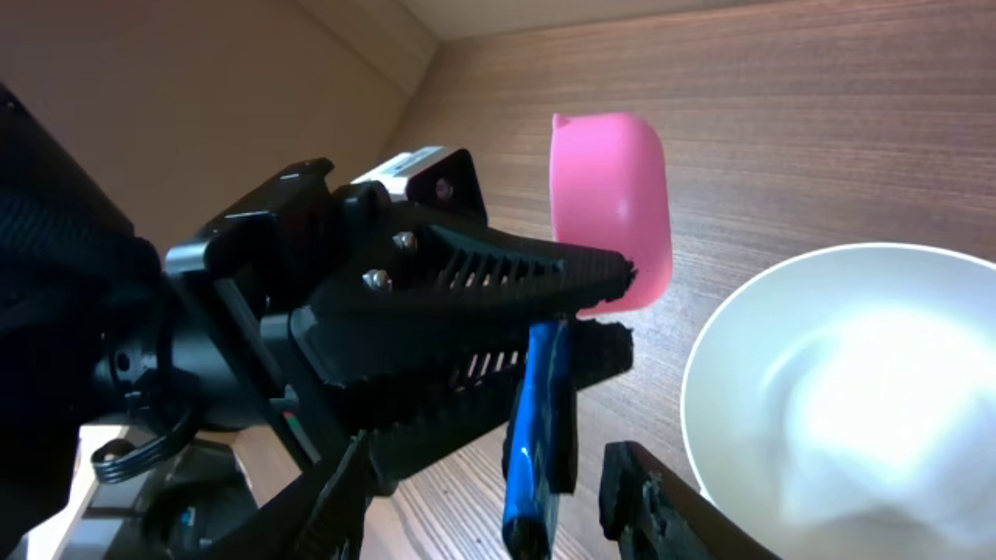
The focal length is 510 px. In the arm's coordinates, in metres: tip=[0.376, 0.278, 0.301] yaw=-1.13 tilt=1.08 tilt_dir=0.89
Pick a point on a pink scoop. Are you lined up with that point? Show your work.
Pink scoop: at (607, 153)
Spot straight below the gripper: (498, 465)
Offset right in the picture ≈ 0.016 m
Offset up in the picture ≈ 0.091 m
Picture right, in the arm's axes = (cos(yaw), sin(yaw)) = (cos(-1.13), sin(-1.13)) = (0.427, -0.904)
Picture up, in the arm's axes = (-sin(yaw), cos(yaw)) = (0.904, 0.427)
Move = offset right · picture right + offset up · picture up = 0.016 · (0.427, -0.904) + 0.091 · (0.904, 0.427) = (0.089, 0.024) m
New position = tip + move = (0.376, 0.278) + (0.089, 0.024) = (0.465, 0.302) m
Length of the move = √(0.089² + 0.024²) = 0.092 m
Lined up (within 0.02 m)? 0.092 ≥ 0.02, so no
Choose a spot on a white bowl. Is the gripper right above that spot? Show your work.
White bowl: at (838, 391)
Spot straight below the gripper: (498, 465)
Offset right in the picture ≈ 0.036 m
Offset up in the picture ≈ 0.068 m
Picture right, in the arm's axes = (cos(yaw), sin(yaw)) = (cos(-1.13), sin(-1.13)) = (0.427, -0.904)
Picture up, in the arm's axes = (-sin(yaw), cos(yaw)) = (0.904, 0.427)
Move = offset right · picture right + offset up · picture up = 0.036 · (0.427, -0.904) + 0.068 · (0.904, 0.427) = (0.077, -0.004) m
New position = tip + move = (0.376, 0.278) + (0.077, -0.004) = (0.453, 0.274) m
Length of the move = √(0.077² + (-0.004)²) = 0.077 m
Lined up (within 0.02 m)? 0.077 ≥ 0.02, so no
